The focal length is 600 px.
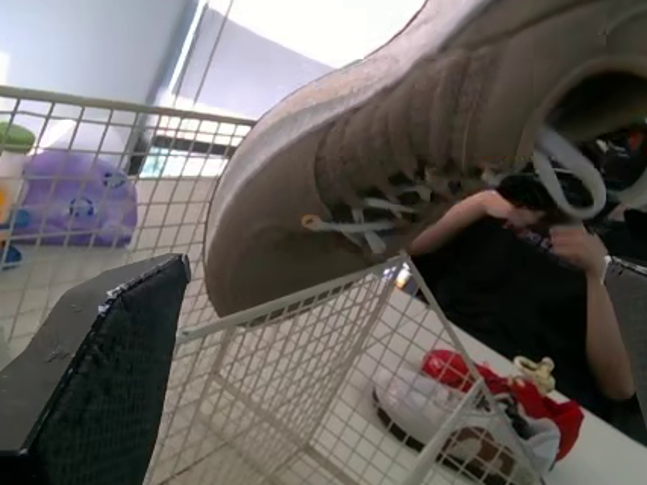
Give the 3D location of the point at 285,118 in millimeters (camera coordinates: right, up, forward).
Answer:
(-15, 49, 233)

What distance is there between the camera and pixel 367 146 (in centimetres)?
20.7

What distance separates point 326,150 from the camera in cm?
21.7

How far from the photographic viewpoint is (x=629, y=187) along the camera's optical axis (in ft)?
1.00

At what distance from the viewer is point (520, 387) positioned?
1.856 ft

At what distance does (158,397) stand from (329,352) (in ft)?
0.97

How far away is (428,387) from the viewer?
521 mm

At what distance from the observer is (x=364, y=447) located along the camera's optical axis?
1.566 feet

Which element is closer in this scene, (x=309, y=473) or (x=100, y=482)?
(x=100, y=482)

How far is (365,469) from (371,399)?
0.295 ft

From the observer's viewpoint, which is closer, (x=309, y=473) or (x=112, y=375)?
(x=112, y=375)

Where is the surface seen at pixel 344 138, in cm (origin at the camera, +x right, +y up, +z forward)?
(0.8, 3.7, 21.2)

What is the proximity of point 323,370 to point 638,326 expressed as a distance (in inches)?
12.06

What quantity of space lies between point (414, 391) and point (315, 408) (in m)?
0.13

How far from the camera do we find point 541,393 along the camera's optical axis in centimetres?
56.2

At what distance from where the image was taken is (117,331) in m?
0.07

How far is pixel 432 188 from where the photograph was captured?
0.21 m

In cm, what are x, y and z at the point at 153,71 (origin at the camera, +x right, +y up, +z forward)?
(-30.1, 30.3, 105.2)
